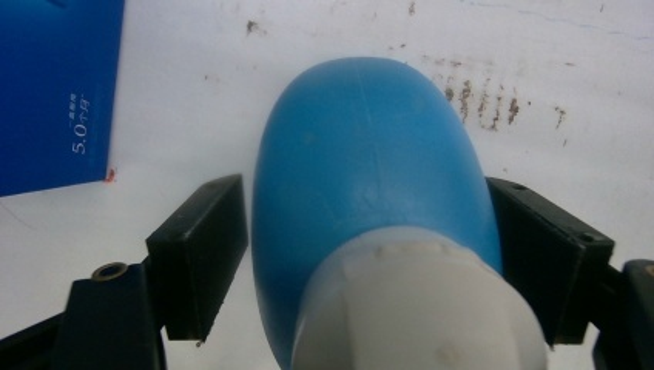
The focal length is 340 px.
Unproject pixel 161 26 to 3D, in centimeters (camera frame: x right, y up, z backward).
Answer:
(-10.5, 10.0, -20.9)

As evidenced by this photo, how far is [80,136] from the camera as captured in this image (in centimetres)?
18.9

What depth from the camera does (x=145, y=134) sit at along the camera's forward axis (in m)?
0.218

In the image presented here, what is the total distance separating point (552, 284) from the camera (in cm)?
7.6

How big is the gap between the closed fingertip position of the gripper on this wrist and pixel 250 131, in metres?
0.129

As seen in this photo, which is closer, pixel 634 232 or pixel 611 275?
pixel 611 275

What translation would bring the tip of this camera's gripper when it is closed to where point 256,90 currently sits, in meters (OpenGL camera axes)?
(-0.055, 0.069, -0.103)

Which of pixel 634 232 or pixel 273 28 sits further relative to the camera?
pixel 634 232

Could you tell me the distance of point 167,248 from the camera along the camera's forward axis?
0.231 feet

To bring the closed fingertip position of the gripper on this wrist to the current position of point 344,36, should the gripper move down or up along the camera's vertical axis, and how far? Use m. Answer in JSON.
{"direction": "up", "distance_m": 0.103}

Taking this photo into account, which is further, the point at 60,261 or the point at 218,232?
the point at 60,261

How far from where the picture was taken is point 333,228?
0.229 feet

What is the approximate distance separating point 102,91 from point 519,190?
22.4 centimetres

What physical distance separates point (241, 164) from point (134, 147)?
0.070 metres

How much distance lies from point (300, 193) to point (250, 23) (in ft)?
0.576

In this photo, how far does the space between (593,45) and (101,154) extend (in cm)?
32.6

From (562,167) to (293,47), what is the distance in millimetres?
199

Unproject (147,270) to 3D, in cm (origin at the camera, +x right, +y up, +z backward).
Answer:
(-3.8, -1.8, -7.1)

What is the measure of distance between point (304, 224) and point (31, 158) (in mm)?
164

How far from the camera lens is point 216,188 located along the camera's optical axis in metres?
0.096

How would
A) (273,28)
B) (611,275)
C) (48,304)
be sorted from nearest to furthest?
(611,275), (273,28), (48,304)

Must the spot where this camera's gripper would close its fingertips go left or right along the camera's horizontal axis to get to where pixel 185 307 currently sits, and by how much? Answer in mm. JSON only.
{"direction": "left", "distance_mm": 41}

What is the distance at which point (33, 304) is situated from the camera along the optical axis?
232 mm

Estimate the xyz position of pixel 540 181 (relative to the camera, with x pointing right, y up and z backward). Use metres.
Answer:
(0.147, 0.003, -0.230)

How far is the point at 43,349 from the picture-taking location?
61 mm

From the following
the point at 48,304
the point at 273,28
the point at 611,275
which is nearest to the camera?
the point at 611,275

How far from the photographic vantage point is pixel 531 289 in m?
0.083
